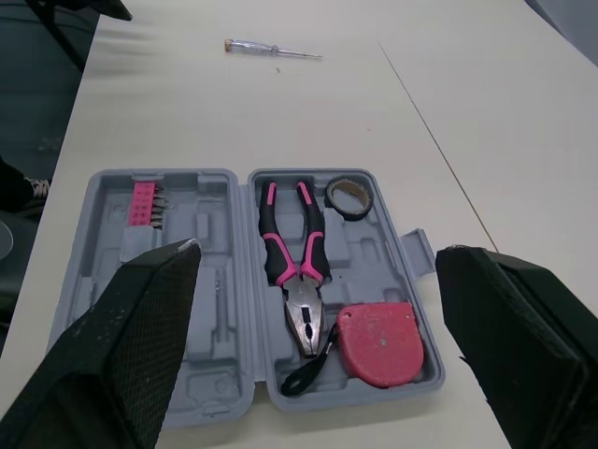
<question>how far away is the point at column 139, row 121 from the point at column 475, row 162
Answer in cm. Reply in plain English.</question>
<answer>The distance separating the point at column 475, row 162 and the point at column 139, row 121 is roughly 35.8 cm.</answer>
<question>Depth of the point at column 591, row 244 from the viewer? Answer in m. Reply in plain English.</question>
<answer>Along the camera's viewing axis, the point at column 591, row 244 is 0.347 m out.</answer>
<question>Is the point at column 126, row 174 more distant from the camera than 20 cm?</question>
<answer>yes</answer>
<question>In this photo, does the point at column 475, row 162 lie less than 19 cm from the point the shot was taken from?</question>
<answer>no</answer>
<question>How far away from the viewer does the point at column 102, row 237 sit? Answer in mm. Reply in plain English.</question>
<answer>The estimated depth of the point at column 102, row 237 from the camera is 274 mm.</answer>
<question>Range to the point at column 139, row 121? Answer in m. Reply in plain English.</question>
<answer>Along the camera's viewing axis, the point at column 139, row 121 is 0.365 m out.</answer>
